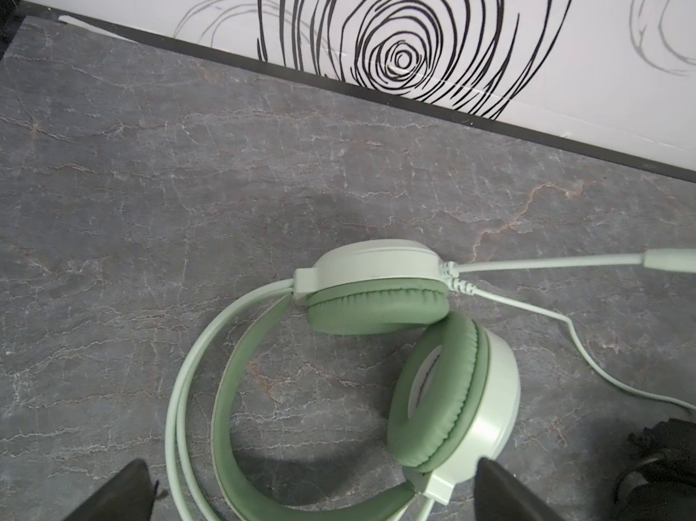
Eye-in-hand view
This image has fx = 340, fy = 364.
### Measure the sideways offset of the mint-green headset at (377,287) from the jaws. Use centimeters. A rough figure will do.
Right by 4 centimeters

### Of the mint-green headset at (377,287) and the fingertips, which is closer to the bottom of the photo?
The fingertips

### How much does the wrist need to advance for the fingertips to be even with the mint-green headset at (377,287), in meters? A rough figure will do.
0.12 meters

